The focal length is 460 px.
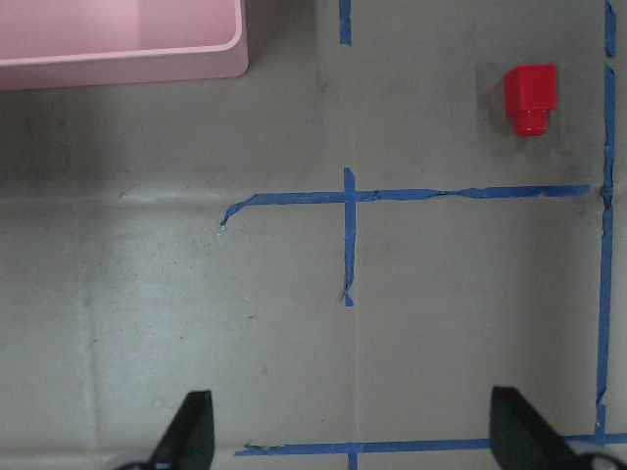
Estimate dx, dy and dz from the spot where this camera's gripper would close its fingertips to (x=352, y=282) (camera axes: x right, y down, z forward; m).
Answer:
(0.022, -0.014, 0.262)

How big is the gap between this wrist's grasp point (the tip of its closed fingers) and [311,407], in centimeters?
29.2

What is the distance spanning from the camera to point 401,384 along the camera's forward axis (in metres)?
0.431

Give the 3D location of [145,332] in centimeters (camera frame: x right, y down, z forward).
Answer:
(-15.8, 9.1, 42.4)

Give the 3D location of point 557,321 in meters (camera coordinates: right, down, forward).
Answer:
(0.228, 0.081, 0.427)

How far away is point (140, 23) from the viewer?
397mm

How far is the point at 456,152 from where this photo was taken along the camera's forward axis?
1.355ft

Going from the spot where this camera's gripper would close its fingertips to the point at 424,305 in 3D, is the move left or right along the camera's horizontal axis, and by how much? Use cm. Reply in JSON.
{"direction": "right", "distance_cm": 9.0}

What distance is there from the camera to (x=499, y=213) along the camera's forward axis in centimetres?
41.8

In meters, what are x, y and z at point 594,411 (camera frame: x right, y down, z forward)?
(0.268, 0.170, 0.436)

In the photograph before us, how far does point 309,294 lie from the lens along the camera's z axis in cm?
42.2

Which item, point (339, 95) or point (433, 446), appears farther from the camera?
point (433, 446)

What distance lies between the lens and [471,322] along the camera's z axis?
16.79 inches

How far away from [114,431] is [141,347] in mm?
87

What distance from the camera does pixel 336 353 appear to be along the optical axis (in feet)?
1.403

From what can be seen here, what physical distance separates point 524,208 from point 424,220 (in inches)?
3.64

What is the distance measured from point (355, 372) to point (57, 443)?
0.292 meters

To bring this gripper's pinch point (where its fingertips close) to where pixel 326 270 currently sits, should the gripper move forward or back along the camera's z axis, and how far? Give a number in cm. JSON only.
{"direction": "forward", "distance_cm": 26.1}

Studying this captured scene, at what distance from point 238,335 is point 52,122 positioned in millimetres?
254

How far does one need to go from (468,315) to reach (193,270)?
0.259m

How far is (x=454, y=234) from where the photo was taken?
1.375 ft

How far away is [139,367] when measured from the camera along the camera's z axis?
42.7 cm

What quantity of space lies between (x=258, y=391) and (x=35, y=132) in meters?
0.310
